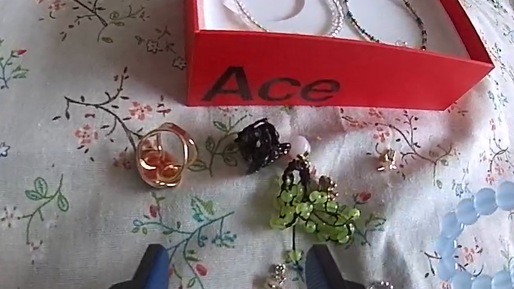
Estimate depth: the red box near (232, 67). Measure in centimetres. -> 14.9 cm
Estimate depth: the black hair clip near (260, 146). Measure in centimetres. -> 15.8 cm
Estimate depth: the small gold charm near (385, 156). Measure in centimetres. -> 17.9 cm
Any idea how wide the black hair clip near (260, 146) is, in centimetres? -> 2.0 cm
